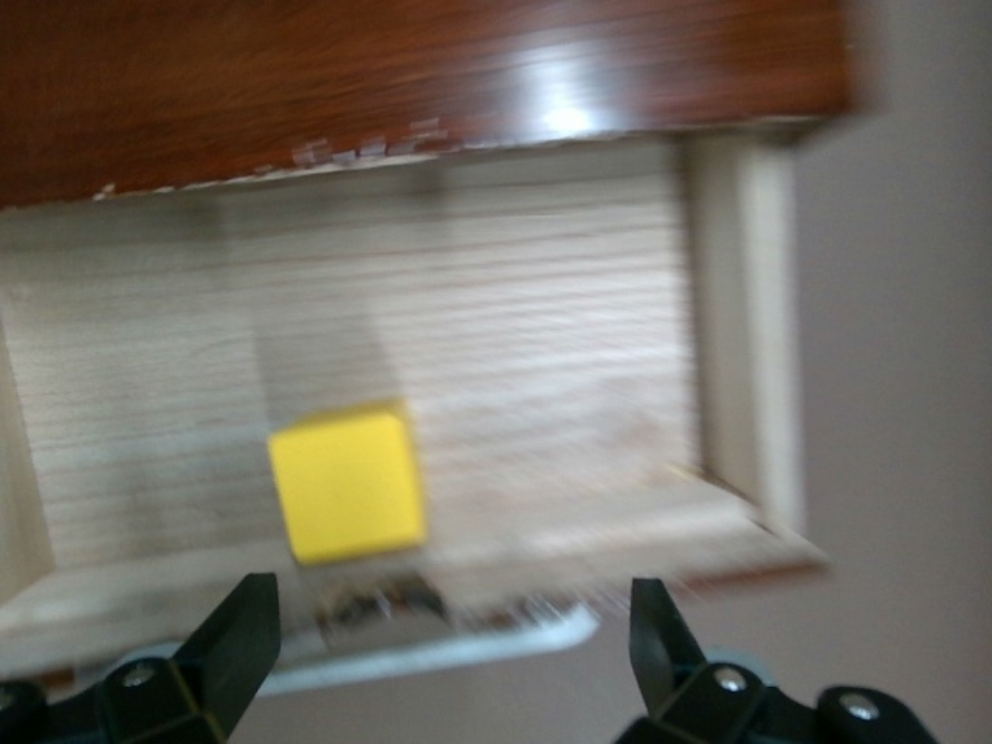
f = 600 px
1. How far across, left or right, is the block from the jaws (centimetres)? Count right as positive.
-4.8
2. In its own camera frame, must the tool tip rise or drop to point straight at the block?
up
3. Tool tip moves 4.1 centimeters along its heading. Still short of the block afterwards? Yes or no?
Yes.
